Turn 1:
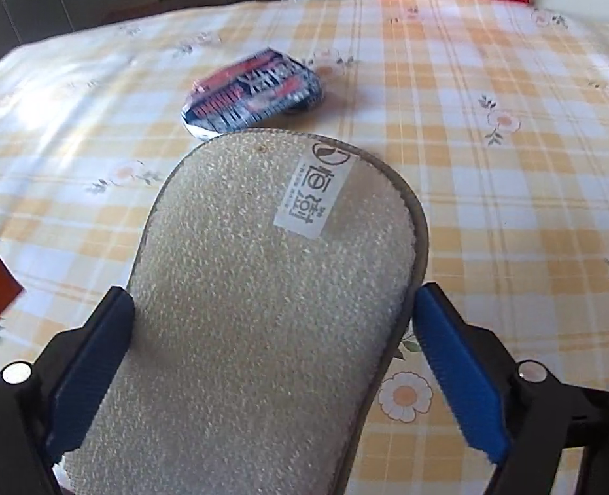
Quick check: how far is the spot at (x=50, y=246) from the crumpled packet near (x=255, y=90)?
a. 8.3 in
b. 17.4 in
a
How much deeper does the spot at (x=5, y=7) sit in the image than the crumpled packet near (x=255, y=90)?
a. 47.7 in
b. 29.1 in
b
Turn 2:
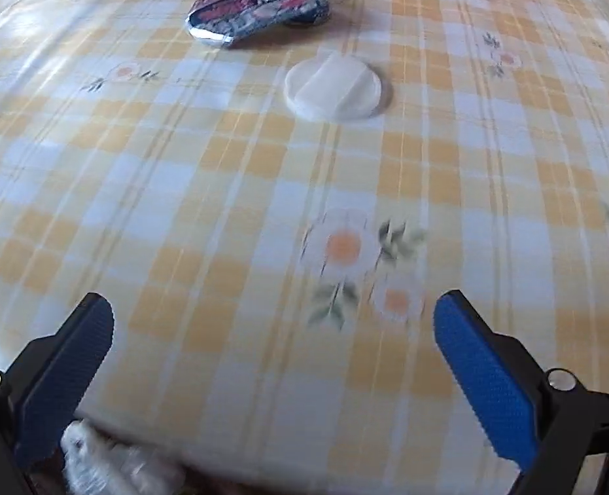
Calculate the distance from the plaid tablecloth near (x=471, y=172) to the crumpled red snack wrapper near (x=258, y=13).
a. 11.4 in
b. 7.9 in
b
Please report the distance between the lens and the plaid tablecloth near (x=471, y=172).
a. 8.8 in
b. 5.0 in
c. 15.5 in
a
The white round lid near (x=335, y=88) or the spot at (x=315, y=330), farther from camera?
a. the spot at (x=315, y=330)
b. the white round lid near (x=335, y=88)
b
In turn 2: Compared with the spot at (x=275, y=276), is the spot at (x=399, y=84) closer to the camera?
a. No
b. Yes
a
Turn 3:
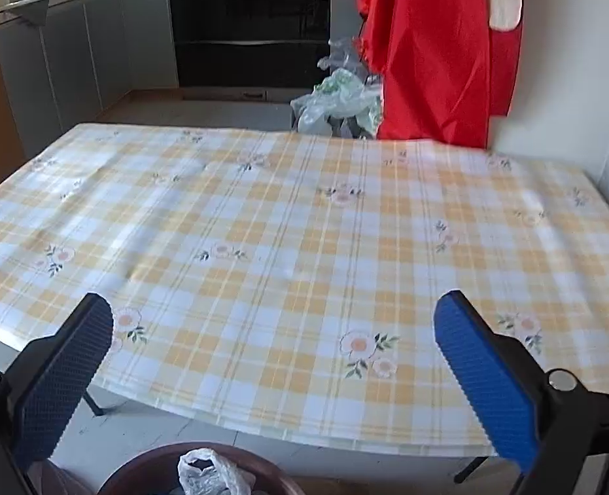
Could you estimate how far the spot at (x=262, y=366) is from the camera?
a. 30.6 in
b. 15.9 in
b
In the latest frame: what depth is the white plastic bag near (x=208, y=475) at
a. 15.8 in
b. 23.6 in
a
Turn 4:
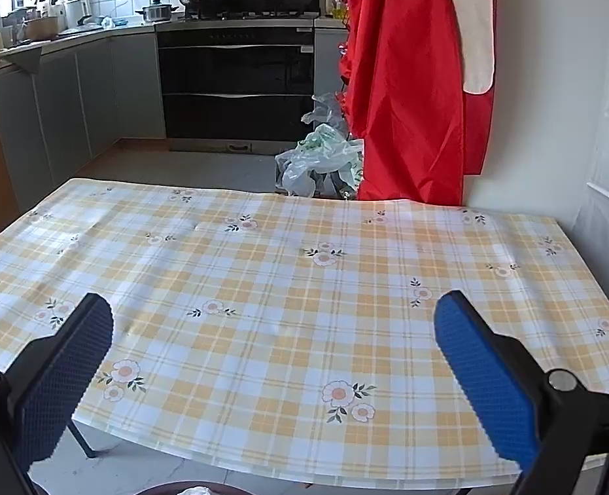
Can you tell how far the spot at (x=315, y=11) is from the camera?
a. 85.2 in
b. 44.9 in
a
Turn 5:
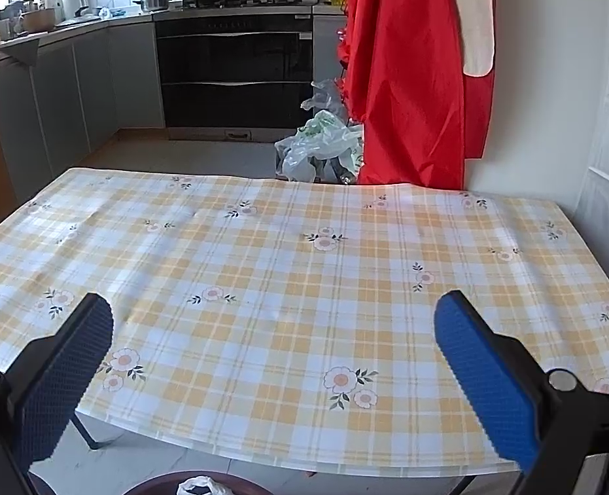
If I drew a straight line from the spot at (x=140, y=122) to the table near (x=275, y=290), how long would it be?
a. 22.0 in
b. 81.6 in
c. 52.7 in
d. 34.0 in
b
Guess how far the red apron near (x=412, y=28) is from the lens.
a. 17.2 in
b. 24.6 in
b
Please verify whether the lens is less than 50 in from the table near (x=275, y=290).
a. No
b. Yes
b
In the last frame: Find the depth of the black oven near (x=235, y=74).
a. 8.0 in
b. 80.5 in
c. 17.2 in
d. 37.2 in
b
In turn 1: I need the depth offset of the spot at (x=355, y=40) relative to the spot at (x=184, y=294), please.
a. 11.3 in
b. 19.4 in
a
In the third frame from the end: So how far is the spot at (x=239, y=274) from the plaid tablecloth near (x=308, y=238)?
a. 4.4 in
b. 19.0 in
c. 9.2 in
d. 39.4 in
a
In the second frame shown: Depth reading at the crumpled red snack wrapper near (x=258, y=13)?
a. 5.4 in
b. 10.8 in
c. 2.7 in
b
